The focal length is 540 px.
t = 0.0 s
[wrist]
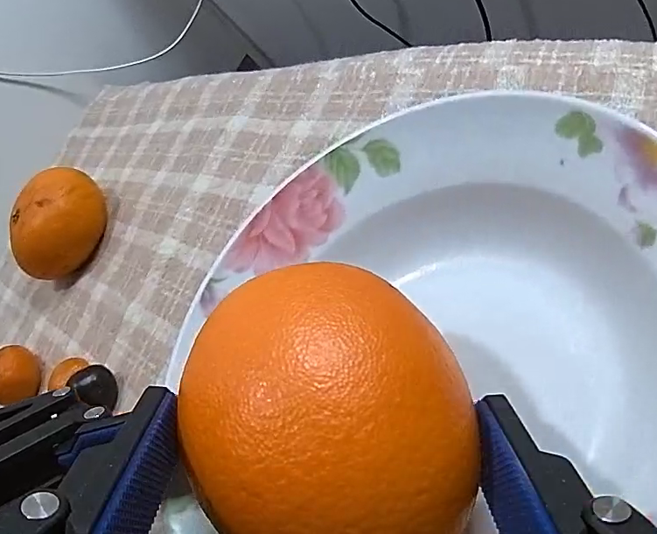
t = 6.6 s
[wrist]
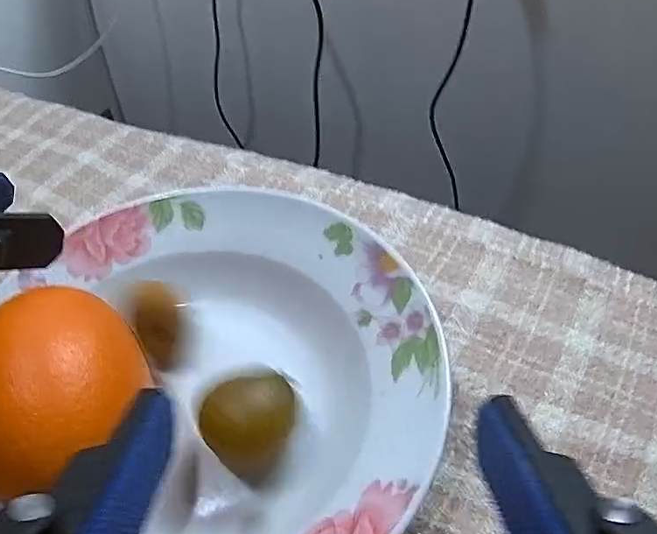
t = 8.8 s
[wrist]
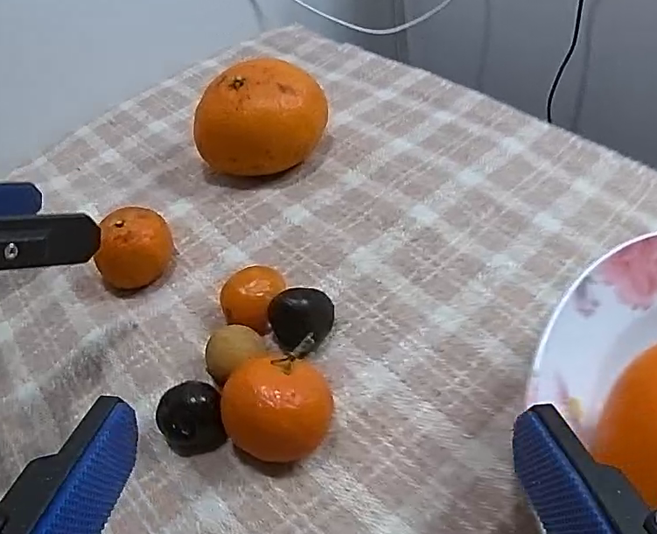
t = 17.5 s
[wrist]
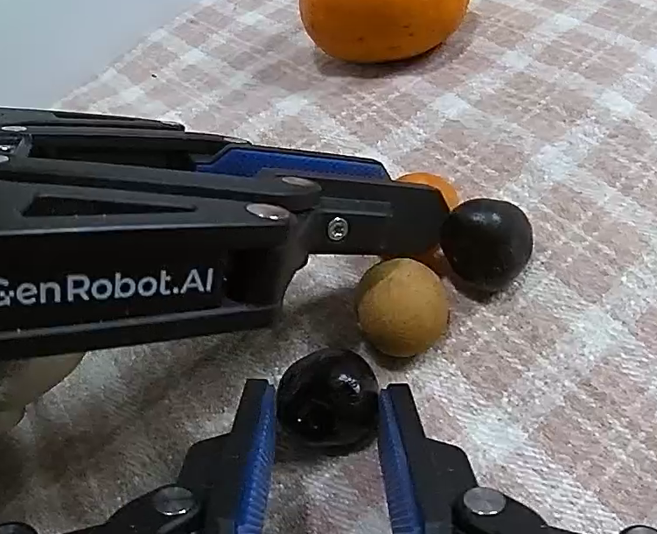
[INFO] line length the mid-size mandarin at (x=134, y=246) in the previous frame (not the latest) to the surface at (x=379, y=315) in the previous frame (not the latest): 113 millimeters
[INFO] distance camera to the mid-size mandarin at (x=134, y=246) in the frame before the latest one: 232 millimeters
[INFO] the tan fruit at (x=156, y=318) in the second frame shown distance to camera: 184 millimeters
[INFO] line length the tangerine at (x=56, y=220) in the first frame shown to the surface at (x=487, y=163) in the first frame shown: 249 millimeters
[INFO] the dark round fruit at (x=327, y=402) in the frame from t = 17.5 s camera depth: 120 millimeters
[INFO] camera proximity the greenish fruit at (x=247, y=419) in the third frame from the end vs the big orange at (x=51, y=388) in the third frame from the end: the big orange
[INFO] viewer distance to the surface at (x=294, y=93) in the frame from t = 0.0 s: 272 millimeters
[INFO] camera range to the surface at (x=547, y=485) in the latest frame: 111 millimeters
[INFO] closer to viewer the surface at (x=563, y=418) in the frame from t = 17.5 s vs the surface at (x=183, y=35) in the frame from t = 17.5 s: the surface at (x=563, y=418) in the frame from t = 17.5 s
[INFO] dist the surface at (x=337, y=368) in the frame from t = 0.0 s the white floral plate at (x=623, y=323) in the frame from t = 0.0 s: 79 millimeters
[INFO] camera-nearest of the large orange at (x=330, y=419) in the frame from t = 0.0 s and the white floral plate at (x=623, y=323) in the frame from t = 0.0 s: the large orange
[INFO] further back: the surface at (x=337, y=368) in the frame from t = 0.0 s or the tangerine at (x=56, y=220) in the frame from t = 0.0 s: the tangerine at (x=56, y=220) in the frame from t = 0.0 s
